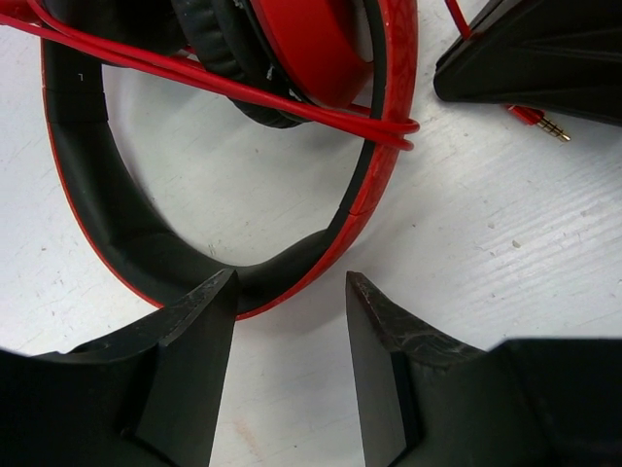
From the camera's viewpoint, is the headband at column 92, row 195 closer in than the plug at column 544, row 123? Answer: No
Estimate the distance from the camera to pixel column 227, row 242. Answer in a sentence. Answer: The camera is 20.1 centimetres from pixel column 227, row 242.
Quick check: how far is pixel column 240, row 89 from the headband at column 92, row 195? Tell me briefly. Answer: Roughly 11.5 centimetres in a straight line.
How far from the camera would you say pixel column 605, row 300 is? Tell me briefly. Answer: Looks like 14.9 centimetres.
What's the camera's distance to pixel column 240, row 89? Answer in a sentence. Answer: The depth is 10.9 centimetres.
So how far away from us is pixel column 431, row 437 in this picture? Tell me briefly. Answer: Somewhere near 5.8 centimetres.
